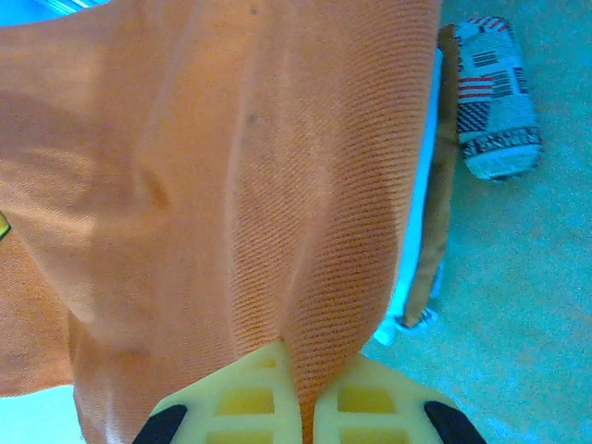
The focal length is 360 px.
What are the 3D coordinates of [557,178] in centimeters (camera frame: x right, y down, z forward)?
(20.9, -3.6, 28.8)

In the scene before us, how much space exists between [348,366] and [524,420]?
0.28 m

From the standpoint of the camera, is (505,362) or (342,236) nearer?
(342,236)

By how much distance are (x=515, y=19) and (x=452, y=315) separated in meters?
0.28

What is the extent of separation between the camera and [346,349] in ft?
0.25

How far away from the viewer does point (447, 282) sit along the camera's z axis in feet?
1.08

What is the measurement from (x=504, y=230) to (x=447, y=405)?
0.29 meters

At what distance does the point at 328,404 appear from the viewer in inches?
2.48

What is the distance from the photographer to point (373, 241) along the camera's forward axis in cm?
7.9

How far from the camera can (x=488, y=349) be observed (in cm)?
29.5

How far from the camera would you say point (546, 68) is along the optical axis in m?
0.31

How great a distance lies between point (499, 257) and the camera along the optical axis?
0.998 feet

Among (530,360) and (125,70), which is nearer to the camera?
(125,70)

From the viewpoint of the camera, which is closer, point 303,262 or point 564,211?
point 303,262

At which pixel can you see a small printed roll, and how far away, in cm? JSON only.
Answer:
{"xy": [495, 97], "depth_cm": 30.2}

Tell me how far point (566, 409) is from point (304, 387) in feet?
0.93

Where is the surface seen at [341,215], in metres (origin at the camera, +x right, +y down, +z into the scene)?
(0.010, -0.002, 0.081)

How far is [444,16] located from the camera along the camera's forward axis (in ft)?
1.27
